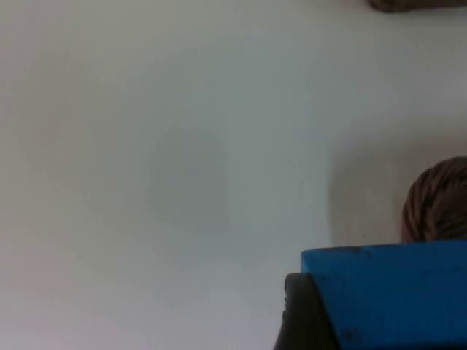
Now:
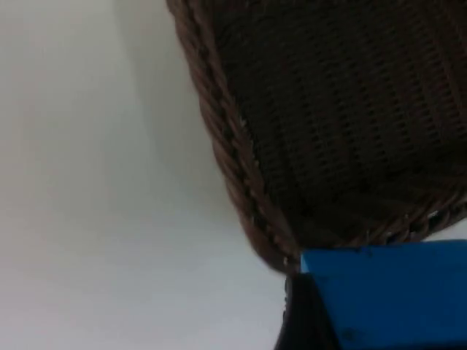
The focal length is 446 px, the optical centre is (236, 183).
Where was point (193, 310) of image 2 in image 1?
[291, 74]
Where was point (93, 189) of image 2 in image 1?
out of view
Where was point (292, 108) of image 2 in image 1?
out of view
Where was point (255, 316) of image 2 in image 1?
[346, 92]
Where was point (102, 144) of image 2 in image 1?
out of view
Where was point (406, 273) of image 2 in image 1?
on the gripper
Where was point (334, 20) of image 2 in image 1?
out of view
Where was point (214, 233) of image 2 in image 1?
[317, 13]
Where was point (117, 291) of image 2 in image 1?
[229, 43]
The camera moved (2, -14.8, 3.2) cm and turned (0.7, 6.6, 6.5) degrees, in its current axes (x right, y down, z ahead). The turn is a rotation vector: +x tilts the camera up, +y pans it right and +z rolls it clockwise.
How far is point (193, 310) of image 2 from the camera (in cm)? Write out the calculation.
Same point in image 1: (291, 74)
Lens distortion: small
Without the rotation = (291, 74) rotated by (-0.7, -6.6, -6.5) degrees = (227, 78)
Parallax in y = 78 - 310 = -232 px
Pixels from centre = 78 - 183 = -105 px
Depth = (focal length * move down - pixels from centre * move ahead) / parallax = (446 * (-14.8) - (-105) * 3.2) / (-232) = (-6600.8 - (-336)) / (-232) = -6264.8 / (-232) = 27.0 cm
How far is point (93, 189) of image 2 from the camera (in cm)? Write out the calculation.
Same point in image 1: out of view, so can't triangulate
Estimated depth ≈ 26.6 cm
